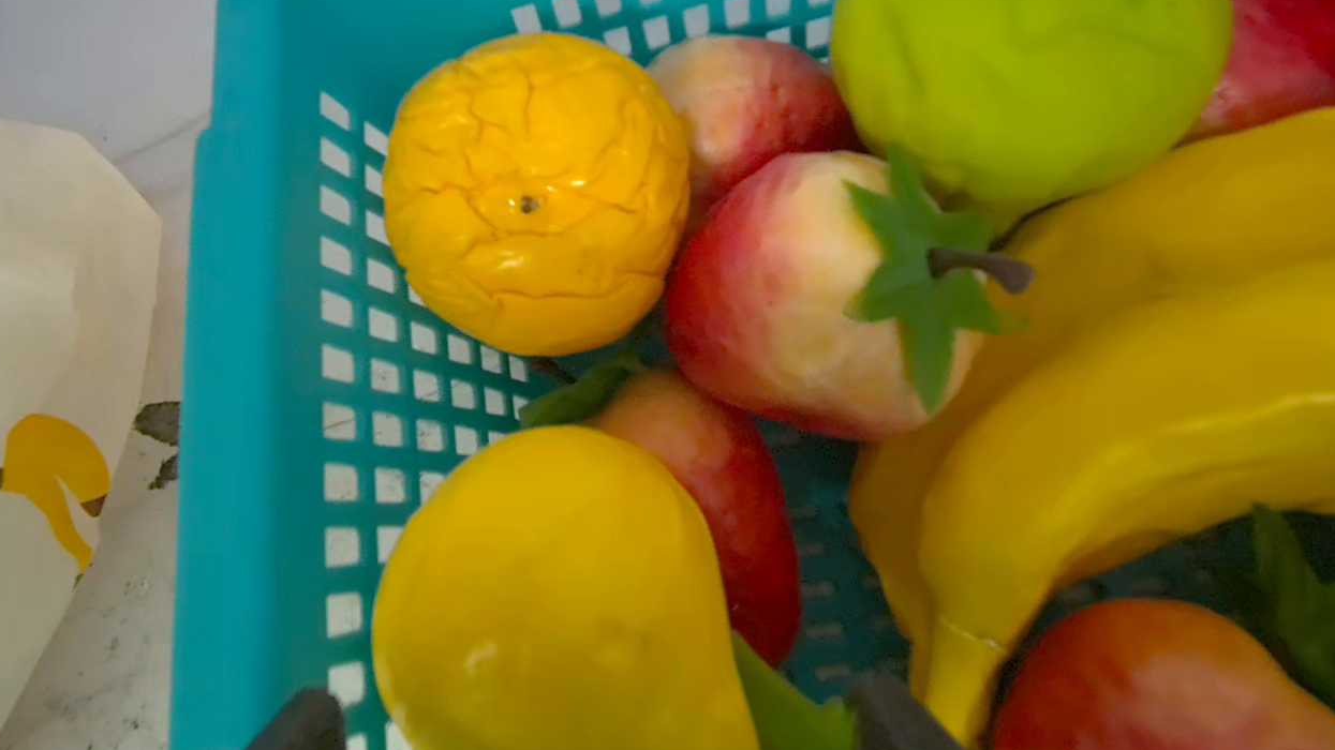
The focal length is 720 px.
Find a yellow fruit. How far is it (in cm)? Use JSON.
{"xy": [539, 132], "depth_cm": 14.1}
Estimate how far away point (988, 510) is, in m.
0.13
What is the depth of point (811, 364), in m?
0.13
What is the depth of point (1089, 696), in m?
0.13
